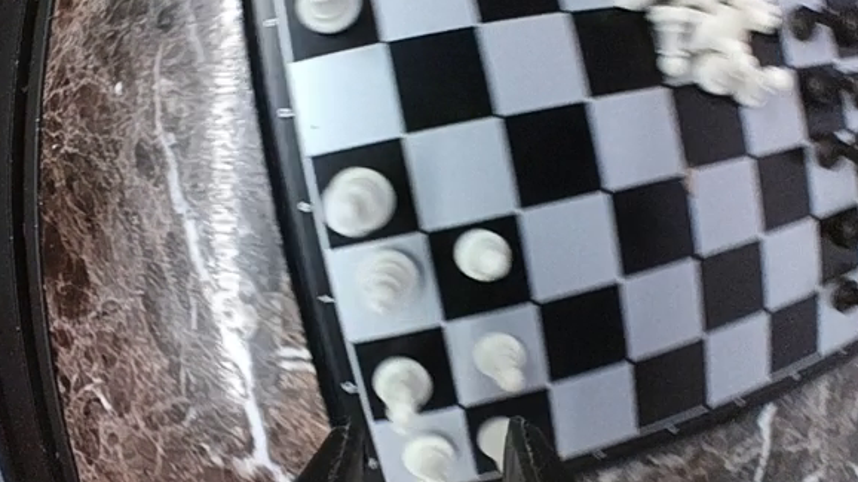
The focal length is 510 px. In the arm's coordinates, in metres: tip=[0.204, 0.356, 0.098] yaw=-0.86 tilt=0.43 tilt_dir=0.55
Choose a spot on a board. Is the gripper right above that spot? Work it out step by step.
Board: pixel (659, 211)
Going straight down, the gripper lands at: (420, 343)
Offset right in the picture ~ 0.084 m
Offset up in the picture ~ 0.042 m
Picture right, in the arm's axes = (cos(yaw), sin(yaw)) = (cos(-0.86), sin(-0.86)) = (0.652, -0.758)
Picture up, in the arm's axes = (-sin(yaw), cos(yaw)) = (0.758, 0.652)
Move = offset right * picture right + offset up * picture up = 0.084 * (0.652, -0.758) + 0.042 * (0.758, 0.652) = (0.087, -0.036) m
Target = tip + move = (0.204, 0.356) + (0.087, -0.036) = (0.291, 0.320) m
Distance to move = sqrt(0.087**2 + (-0.036)**2) = 0.094 m
Lined up (within 0.02 m)? 0.094 >= 0.02, so no
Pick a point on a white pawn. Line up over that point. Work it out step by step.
White pawn: pixel (330, 3)
Going straight down, the gripper lands at: (420, 343)
Offset right in the picture ~ -0.028 m
Offset up in the picture ~ 0.110 m
Picture right, in the arm's axes = (cos(yaw), sin(yaw)) = (cos(-0.86), sin(-0.86)) = (0.652, -0.758)
Picture up, in the arm's axes = (-sin(yaw), cos(yaw)) = (0.758, 0.652)
Move = offset right * picture right + offset up * picture up = -0.028 * (0.652, -0.758) + 0.110 * (0.758, 0.652) = (0.065, 0.093) m
Target = tip + move = (0.204, 0.356) + (0.065, 0.093) = (0.269, 0.449) m
Distance to move = sqrt(0.065**2 + 0.093**2) = 0.113 m
Lined up before the move (within 0.02 m)? 0.113 >= 0.02, so no
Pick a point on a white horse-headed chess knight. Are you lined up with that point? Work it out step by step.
White horse-headed chess knight: pixel (705, 20)
Going straight down, the gripper lands at: (420, 343)
Offset right in the picture ~ 0.100 m
Offset up in the picture ~ 0.110 m
Picture right, in the arm's axes = (cos(yaw), sin(yaw)) = (cos(-0.86), sin(-0.86)) = (0.652, -0.758)
Picture up, in the arm's axes = (-sin(yaw), cos(yaw)) = (0.758, 0.652)
Move = offset right * picture right + offset up * picture up = 0.100 * (0.652, -0.758) + 0.110 * (0.758, 0.652) = (0.149, -0.004) m
Target = tip + move = (0.204, 0.356) + (0.149, -0.004) = (0.353, 0.352) m
Distance to move = sqrt(0.149**2 + (-0.004)**2) = 0.149 m
Lined up (within 0.02 m)? 0.149 >= 0.02, so no
